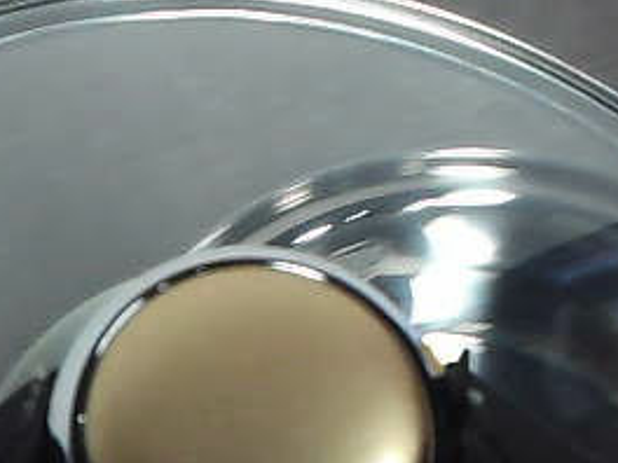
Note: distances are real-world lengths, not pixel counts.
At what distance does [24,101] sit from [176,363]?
3.46 inches

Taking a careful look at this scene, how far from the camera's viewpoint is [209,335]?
11.1 cm

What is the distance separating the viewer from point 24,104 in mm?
181

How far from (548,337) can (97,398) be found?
92mm

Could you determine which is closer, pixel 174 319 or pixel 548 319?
pixel 174 319

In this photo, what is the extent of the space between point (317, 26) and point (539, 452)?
0.358ft

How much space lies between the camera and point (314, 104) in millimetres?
191

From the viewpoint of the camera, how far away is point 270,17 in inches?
7.66

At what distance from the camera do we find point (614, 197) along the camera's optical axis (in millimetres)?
188

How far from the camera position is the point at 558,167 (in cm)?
19.0

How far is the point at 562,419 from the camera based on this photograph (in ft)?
0.56

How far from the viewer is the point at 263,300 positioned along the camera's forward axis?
113mm

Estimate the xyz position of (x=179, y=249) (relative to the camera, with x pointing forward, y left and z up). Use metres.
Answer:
(0.178, 0.022, -0.003)

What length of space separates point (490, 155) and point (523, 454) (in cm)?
9.2

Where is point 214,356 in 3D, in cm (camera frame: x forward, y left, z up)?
(11.0, 1.0, -1.3)

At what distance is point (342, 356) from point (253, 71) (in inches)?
3.59

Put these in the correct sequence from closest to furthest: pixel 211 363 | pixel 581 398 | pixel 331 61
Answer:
pixel 211 363
pixel 581 398
pixel 331 61

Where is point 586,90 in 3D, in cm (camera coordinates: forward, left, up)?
(19.6, -5.0, 2.6)

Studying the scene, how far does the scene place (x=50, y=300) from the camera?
0.566 feet

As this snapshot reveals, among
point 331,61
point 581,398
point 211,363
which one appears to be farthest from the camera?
point 331,61

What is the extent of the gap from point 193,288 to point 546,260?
0.284 feet

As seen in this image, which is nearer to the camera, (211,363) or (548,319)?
(211,363)

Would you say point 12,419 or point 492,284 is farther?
point 492,284
